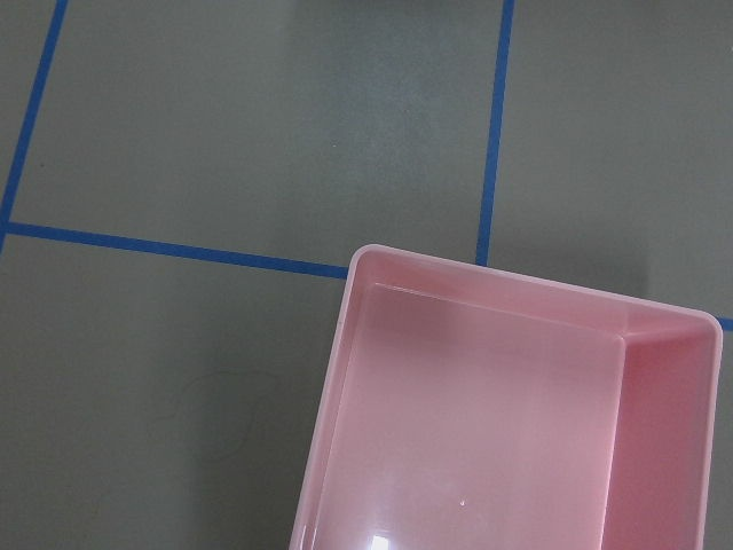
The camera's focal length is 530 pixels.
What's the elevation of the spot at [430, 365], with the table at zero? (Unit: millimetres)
0 mm.
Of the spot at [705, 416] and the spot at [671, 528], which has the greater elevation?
The spot at [705, 416].
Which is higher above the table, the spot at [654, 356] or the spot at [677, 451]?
The spot at [677, 451].
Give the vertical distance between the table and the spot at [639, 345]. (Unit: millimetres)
20 mm.
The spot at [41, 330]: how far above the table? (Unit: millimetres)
0 mm.
